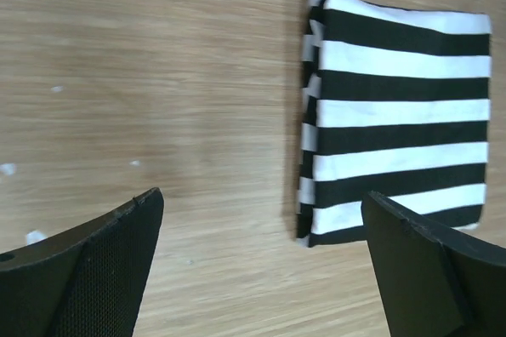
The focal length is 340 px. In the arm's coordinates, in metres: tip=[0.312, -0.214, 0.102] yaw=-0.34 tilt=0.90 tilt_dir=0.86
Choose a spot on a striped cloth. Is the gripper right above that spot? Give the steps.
Striped cloth: pixel (395, 95)
Where the gripper would land: (213, 178)
Gap right in the image ~ 0.139 m
Gap up in the image ~ 0.061 m
Image right, in the arm's axes = (cos(yaw), sin(yaw)) = (cos(-0.34), sin(-0.34)) = (0.943, -0.333)
Image up, in the arm's axes = (-sin(yaw), cos(yaw)) = (0.333, 0.943)
Move = gap right * image right + gap up * image up = 0.139 * (0.943, -0.333) + 0.061 * (0.333, 0.943) = (0.151, 0.011) m
Target = tip + move = (0.312, -0.214) + (0.151, 0.011) = (0.463, -0.203) m
Distance to move = sqrt(0.151**2 + 0.011**2) = 0.151 m
Lined up (within 0.02 m)? 0.151 >= 0.02, so no
